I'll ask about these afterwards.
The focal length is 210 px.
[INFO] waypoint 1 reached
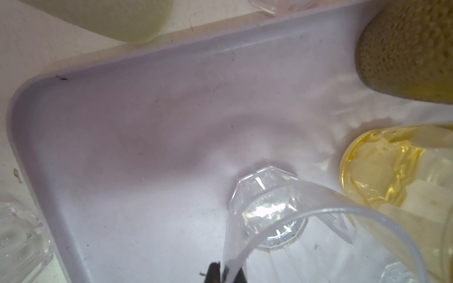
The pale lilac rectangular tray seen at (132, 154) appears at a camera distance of 15.2 cm.
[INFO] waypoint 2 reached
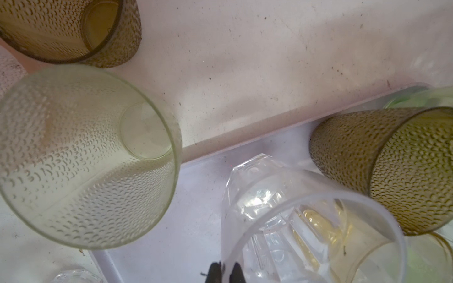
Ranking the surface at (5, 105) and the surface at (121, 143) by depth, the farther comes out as the surface at (121, 143).
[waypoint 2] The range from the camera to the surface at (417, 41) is 21.8 cm.
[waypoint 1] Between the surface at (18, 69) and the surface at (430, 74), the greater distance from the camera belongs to the surface at (18, 69).
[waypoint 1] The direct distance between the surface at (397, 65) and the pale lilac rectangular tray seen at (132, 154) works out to 17.1 cm.
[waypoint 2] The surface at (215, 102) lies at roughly 20.3 cm from the camera.
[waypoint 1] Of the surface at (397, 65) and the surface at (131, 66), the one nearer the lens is the surface at (397, 65).
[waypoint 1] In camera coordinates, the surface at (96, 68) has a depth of 14.1 cm.
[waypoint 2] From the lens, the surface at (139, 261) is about 21.9 cm away.
